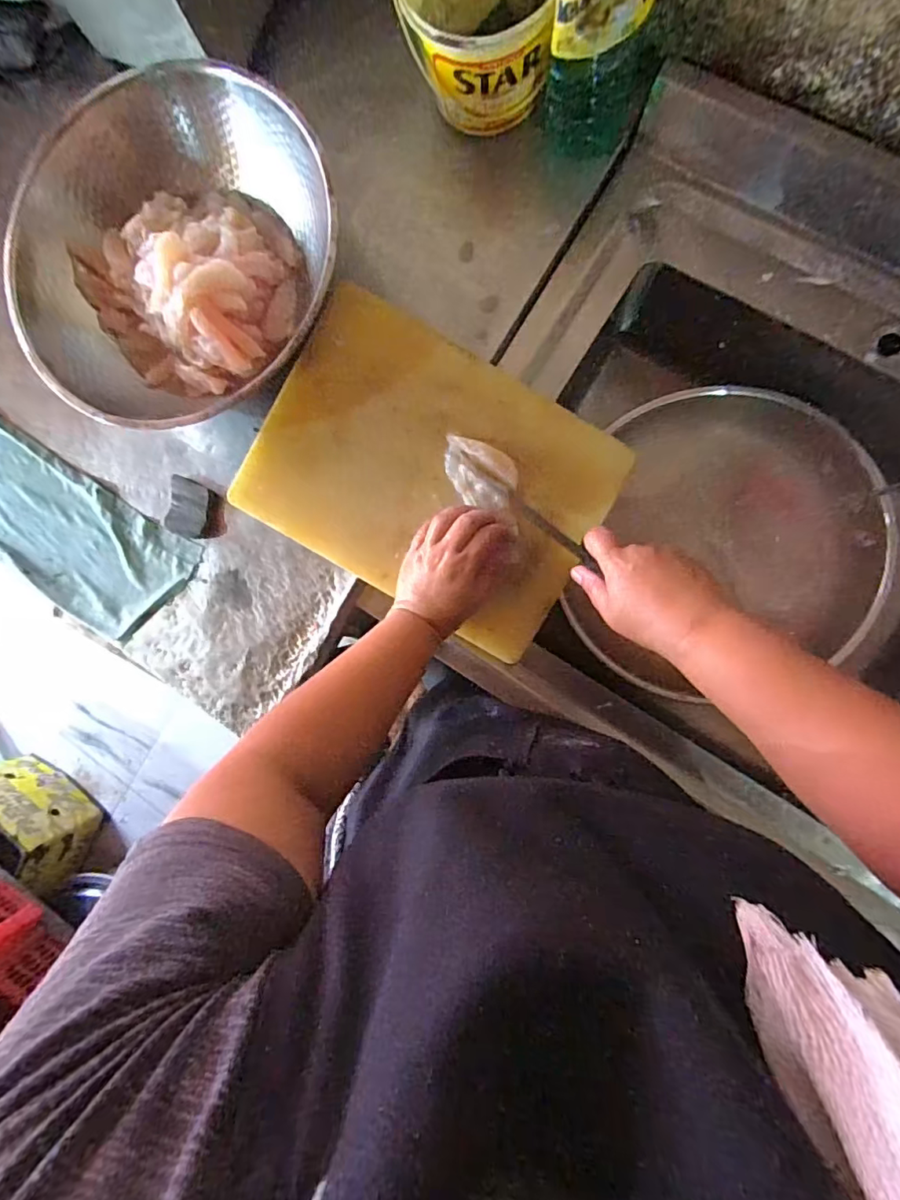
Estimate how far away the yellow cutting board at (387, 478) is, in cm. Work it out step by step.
Edges: (278, 394), (572, 566)
Physical size ≈ 36.0 cm
Apparent size = √((572 − 278)² + (566 − 394)²) = 341 px
Focal length ≈ 530 px
Distance from the camera = focal length × physical size ÷ apparent size = 530 × 36.0 ÷ 341 = 56.0 cm
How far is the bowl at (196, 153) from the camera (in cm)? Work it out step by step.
Edges: (167, 61), (167, 430)
Physical size ≈ 39.5 cm
Apparent size = 430 − 61 = 369 px
Distance from the camera = focal length × physical size ÷ apparent size = 530 × 39.5 ÷ 369 = 56.7 cm
